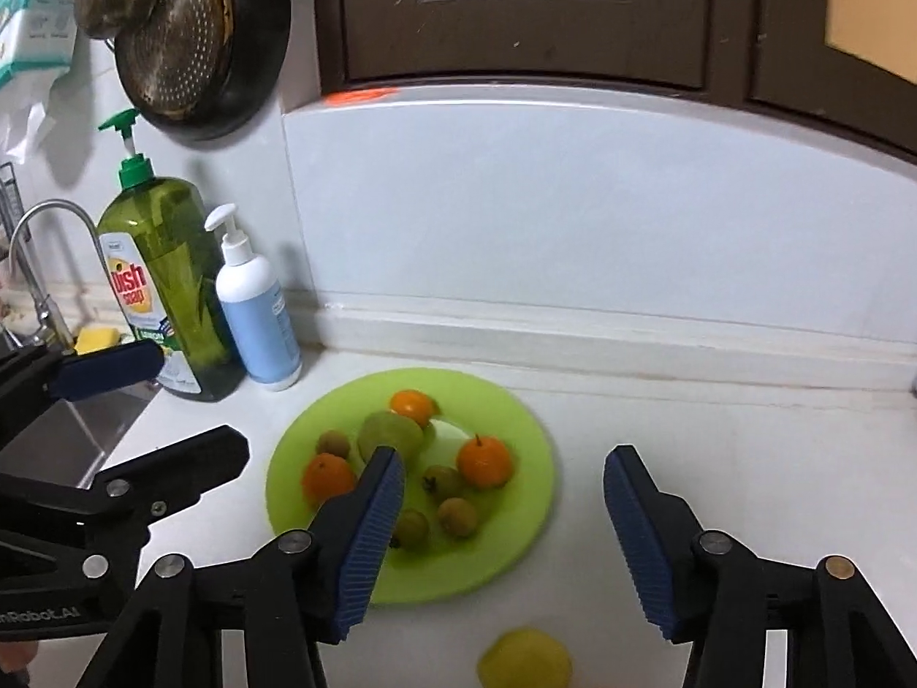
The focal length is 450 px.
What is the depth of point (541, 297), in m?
0.411
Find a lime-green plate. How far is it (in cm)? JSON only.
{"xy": [470, 406], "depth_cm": 37.8}
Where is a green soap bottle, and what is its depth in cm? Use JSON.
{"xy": [162, 257], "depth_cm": 29.7}
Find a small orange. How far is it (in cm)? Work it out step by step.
Position in the image: (483, 458)
Edges: (456, 462), (511, 462)
Size in pixels = 511 - 456 = 55 px
Physical size: about 3.9 cm
Distance = focal length * physical size / size in pixels = 450 * 3.9 / 55 = 31.9 cm
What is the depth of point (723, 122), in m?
0.299
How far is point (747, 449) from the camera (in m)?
0.349
